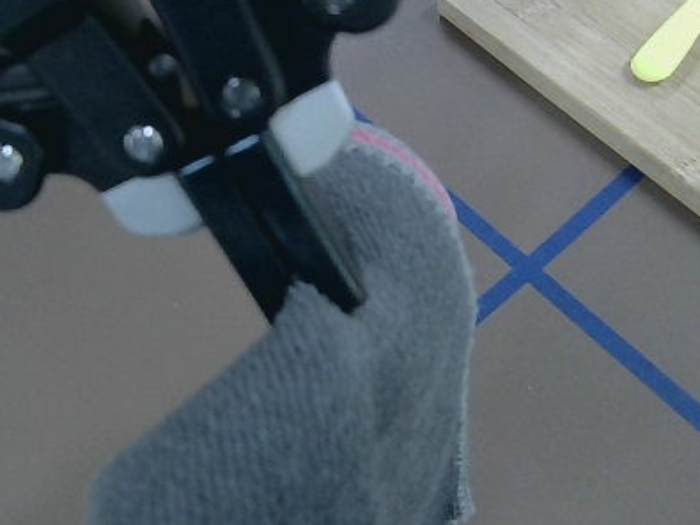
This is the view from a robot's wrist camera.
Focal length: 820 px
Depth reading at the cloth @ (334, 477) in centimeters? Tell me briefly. The cloth @ (334, 477) sits about 15.2 cm away.
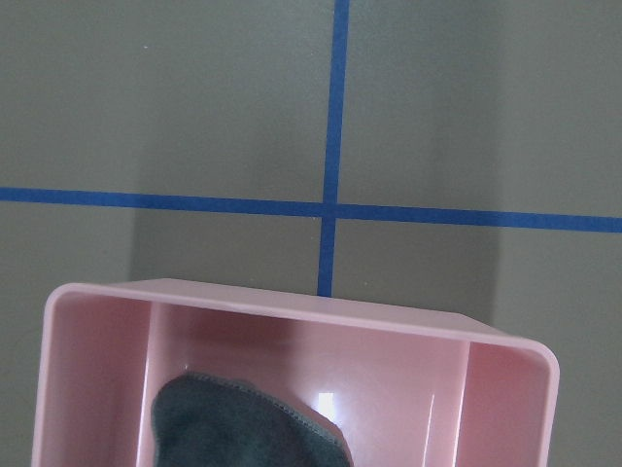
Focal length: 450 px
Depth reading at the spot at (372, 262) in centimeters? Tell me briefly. The spot at (372, 262) sits about 31.0 cm away.
